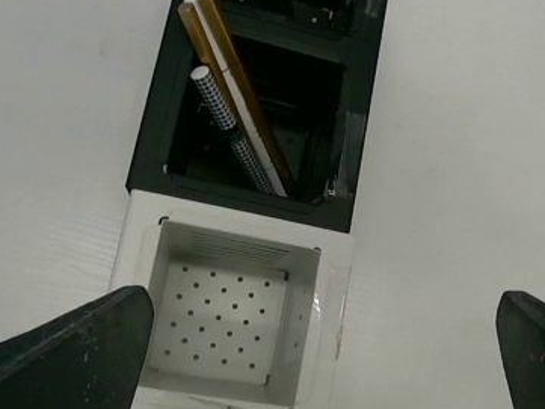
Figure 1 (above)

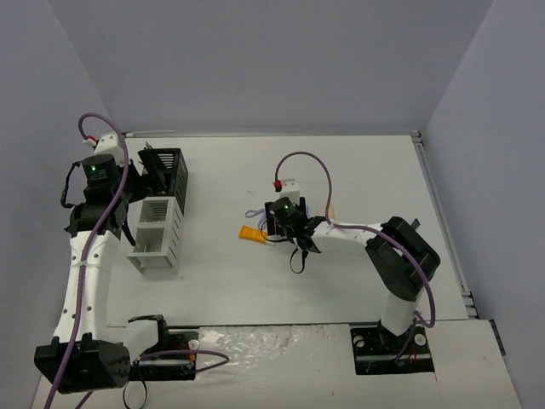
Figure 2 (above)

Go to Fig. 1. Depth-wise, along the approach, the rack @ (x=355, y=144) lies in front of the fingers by fourteen centimetres.
